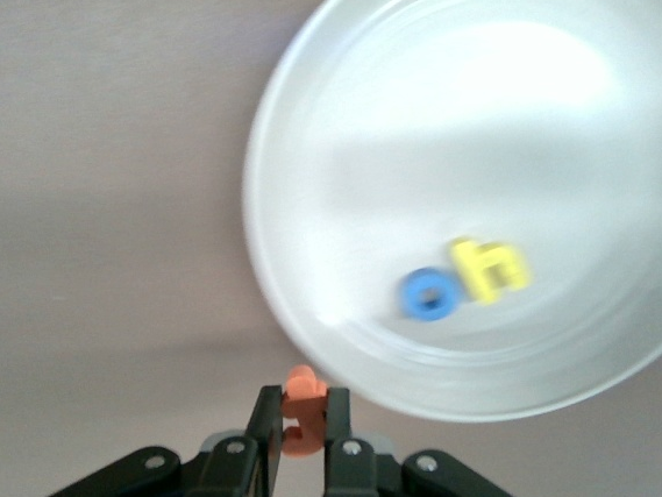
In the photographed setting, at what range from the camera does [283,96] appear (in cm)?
16.5

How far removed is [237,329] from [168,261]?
0.047 metres

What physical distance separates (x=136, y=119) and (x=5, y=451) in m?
0.198

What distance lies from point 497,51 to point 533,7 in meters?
0.019

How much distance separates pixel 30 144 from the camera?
0.637 ft

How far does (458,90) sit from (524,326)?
0.113 metres

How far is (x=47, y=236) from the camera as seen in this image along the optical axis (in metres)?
0.207

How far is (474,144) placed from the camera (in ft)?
0.615

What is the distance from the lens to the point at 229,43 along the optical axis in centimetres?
18.0

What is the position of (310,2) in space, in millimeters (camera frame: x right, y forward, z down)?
(-8, 176, -96)

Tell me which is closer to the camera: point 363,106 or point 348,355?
point 363,106

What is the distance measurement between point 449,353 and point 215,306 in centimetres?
11.4

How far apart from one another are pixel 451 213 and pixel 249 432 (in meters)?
0.123

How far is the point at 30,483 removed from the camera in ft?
0.826

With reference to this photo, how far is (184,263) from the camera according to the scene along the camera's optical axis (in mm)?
210

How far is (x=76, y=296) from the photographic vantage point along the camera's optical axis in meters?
0.216

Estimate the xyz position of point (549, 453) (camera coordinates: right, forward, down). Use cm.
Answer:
(11.9, 24.1, 11.2)

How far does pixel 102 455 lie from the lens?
0.245 m

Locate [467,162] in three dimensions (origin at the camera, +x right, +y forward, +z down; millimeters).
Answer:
(58, 190, -36)

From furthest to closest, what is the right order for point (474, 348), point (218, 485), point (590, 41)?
point (474, 348), point (590, 41), point (218, 485)

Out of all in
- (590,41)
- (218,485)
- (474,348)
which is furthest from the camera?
(474,348)

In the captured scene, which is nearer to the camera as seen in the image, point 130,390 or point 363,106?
point 363,106
